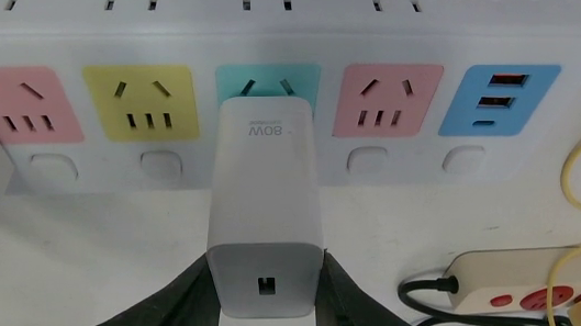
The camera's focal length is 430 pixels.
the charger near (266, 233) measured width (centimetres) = 3
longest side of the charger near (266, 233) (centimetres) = 7
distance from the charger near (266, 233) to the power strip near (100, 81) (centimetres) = 8
